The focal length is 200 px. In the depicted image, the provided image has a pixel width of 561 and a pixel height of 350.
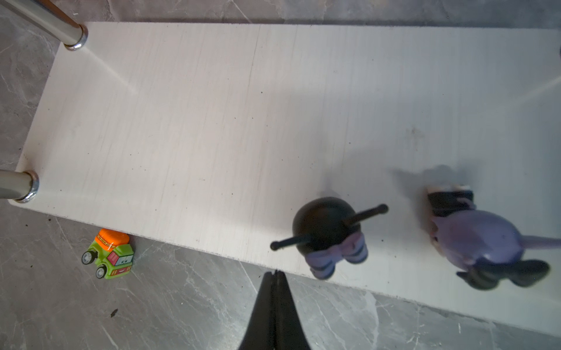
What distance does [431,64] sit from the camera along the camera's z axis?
0.509 feet

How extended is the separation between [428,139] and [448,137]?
0.014m

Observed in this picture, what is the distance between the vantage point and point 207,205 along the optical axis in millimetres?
165

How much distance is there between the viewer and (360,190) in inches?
5.83

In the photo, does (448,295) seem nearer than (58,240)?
Yes

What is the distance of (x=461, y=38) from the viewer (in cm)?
15.5

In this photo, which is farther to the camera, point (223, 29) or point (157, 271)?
point (157, 271)

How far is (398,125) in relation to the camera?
0.152 metres

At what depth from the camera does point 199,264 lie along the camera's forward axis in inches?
8.79

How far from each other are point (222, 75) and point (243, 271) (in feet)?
0.620

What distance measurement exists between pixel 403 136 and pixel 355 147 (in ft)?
0.119

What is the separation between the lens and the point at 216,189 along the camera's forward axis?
0.544 ft

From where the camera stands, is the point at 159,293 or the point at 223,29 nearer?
the point at 223,29

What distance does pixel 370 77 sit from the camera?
0.161 m

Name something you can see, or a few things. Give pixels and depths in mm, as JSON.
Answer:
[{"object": "black-headed figurine", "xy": [328, 230], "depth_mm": 96}]

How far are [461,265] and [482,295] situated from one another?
4.7 cm

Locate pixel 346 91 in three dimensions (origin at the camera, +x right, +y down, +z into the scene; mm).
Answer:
(60, -60, 162)

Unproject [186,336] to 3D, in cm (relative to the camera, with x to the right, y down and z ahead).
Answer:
(-9.4, 17.0, 21.2)
